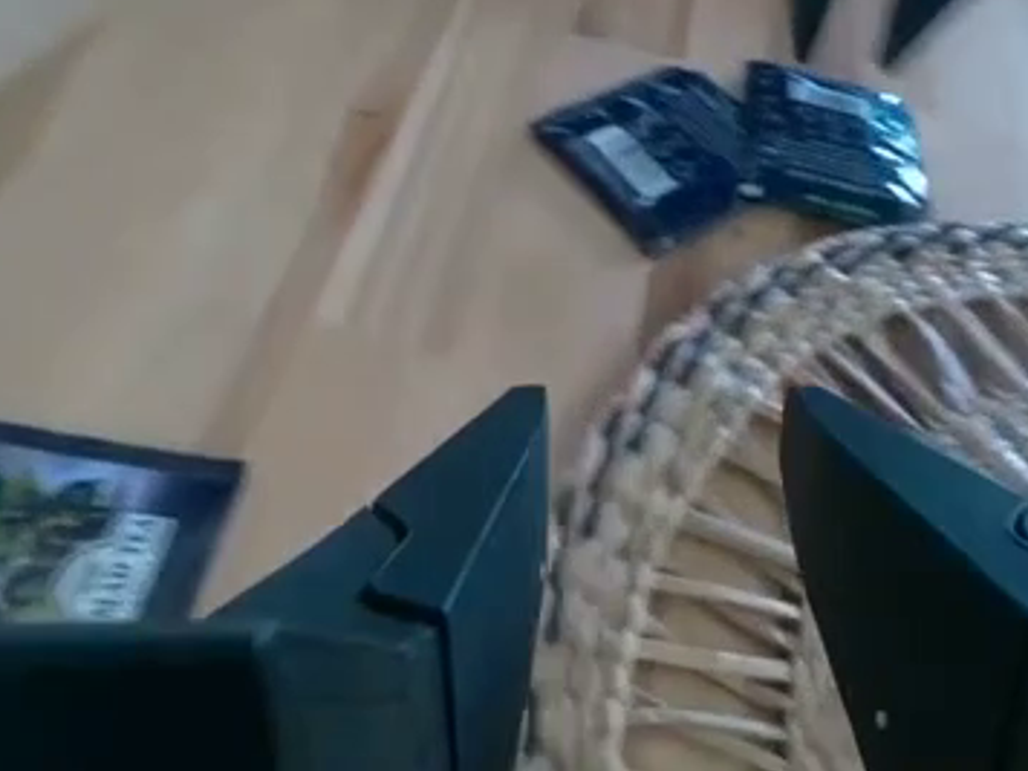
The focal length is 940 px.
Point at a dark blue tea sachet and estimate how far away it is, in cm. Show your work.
Position in the image: (835, 145)
Edge pixels: (746, 128), (923, 169)
Size in pixels = sqrt((923 - 746)^2 + (169 - 128)^2) = 182 px
Real size: about 6.6 cm
Depth = focal length * real size / size in pixels = 940 * 6.6 / 182 = 34.1 cm
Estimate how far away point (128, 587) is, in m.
0.193
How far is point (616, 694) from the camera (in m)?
0.197
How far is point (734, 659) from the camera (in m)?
0.206
